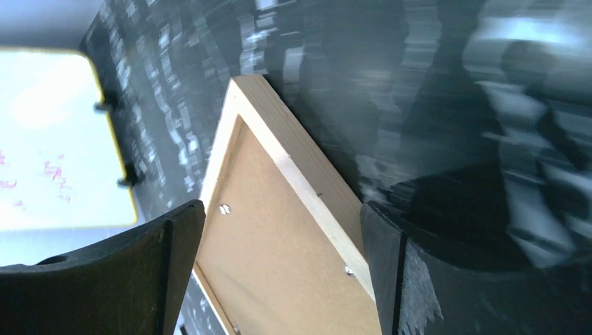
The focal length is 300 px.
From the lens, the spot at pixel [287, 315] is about 25.9 centimetres away.
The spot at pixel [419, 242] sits 8.8 centimetres from the camera.
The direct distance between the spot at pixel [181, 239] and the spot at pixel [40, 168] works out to 59.3 centimetres.
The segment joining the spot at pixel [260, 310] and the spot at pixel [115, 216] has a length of 47.0 centimetres.
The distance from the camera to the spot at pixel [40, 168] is 53.9 centimetres.
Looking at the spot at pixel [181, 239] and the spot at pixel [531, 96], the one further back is the spot at pixel [181, 239].
